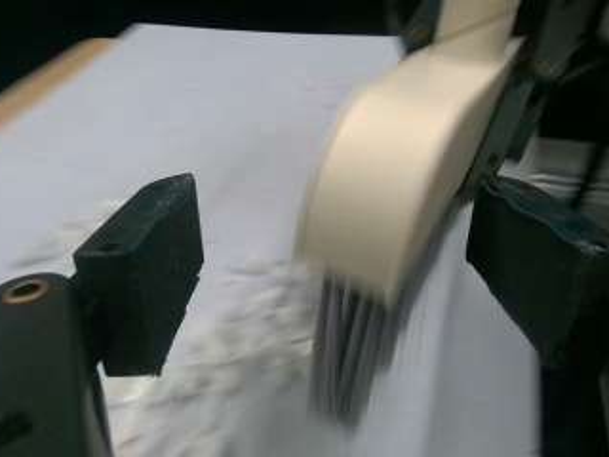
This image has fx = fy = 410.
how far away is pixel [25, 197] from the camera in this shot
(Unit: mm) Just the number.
343
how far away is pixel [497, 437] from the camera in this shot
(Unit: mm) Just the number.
186
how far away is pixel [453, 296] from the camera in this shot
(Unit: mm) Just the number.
238
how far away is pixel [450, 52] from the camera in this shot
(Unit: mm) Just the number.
122
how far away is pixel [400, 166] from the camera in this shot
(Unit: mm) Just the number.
95
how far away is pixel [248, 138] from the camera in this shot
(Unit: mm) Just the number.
367
